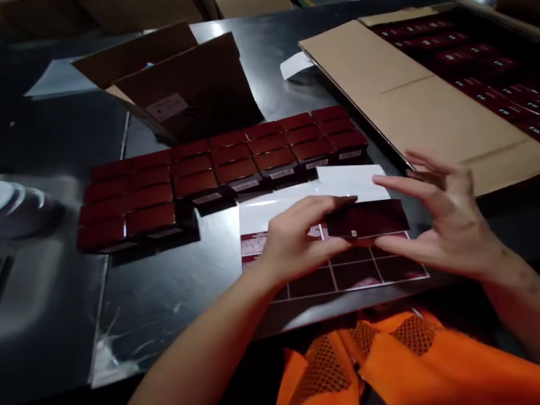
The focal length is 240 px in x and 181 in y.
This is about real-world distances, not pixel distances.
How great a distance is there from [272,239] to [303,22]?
99.6 centimetres

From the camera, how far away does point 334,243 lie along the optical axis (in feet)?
0.793

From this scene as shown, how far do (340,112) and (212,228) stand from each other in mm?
345

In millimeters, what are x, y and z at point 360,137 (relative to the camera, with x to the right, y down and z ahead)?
(151, -142, 361)

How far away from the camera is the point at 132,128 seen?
0.569m

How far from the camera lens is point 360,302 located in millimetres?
316

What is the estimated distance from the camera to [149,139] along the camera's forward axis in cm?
53.8

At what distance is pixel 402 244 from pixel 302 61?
1.916ft

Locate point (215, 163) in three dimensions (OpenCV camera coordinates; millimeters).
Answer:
(-85, -85, 392)

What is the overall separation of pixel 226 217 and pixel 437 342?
34.0cm

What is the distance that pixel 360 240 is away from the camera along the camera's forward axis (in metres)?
0.241

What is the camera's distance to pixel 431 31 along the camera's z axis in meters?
0.411

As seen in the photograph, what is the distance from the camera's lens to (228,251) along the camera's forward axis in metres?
0.388

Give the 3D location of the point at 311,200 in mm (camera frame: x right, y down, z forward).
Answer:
(43, -2, 242)

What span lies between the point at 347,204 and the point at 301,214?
0.048 m

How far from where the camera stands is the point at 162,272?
397mm

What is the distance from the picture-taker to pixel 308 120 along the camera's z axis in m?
0.402
